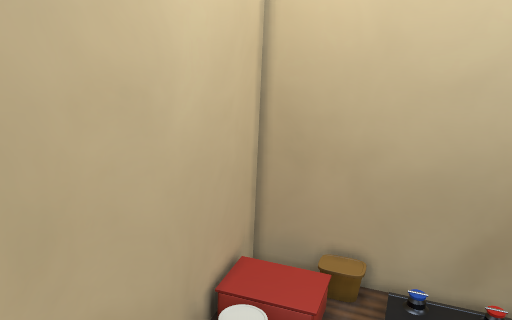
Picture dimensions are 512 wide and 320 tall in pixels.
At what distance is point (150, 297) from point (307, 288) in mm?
433

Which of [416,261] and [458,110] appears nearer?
[458,110]

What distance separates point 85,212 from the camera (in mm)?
654

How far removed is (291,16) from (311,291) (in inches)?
27.40

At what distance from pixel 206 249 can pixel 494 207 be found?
72.0 cm

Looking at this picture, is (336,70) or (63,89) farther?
(336,70)

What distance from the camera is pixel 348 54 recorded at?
3.916ft

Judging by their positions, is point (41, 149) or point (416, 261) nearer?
point (41, 149)

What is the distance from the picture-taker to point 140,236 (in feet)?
2.631

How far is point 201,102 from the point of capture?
3.135 ft

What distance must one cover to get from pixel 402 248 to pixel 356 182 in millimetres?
220

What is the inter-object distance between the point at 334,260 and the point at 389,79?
513 mm

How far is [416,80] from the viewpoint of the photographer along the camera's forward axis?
3.792 ft

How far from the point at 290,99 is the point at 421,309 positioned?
63.3 cm

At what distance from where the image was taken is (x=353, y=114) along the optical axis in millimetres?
1229

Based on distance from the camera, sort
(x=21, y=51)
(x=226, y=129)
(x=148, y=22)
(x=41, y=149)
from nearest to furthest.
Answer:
(x=21, y=51), (x=41, y=149), (x=148, y=22), (x=226, y=129)

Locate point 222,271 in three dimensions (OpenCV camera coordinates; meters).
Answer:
(-0.086, 0.287, 1.210)

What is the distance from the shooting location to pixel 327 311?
123.0 centimetres

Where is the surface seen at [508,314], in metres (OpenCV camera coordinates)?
(0.661, 0.405, 1.231)

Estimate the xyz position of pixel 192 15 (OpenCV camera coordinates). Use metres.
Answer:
(-0.117, -0.267, 0.869)

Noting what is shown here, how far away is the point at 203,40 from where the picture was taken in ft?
3.037

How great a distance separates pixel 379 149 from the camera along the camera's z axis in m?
1.231

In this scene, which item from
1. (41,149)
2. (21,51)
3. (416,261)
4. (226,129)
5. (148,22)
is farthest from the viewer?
(416,261)
